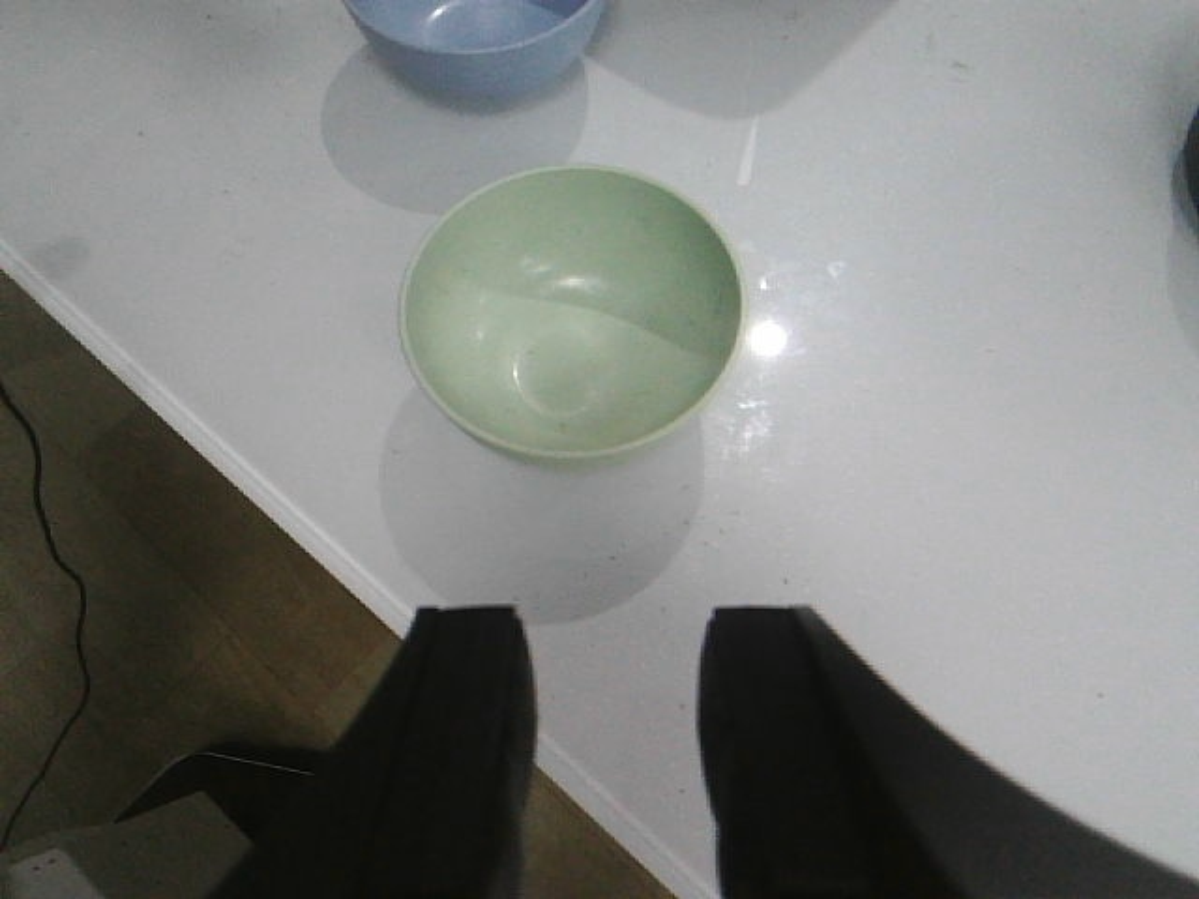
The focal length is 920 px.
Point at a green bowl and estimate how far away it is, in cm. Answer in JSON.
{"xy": [572, 294], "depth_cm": 42.0}
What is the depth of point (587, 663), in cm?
35.7
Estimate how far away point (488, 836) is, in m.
0.075
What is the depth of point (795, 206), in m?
0.450
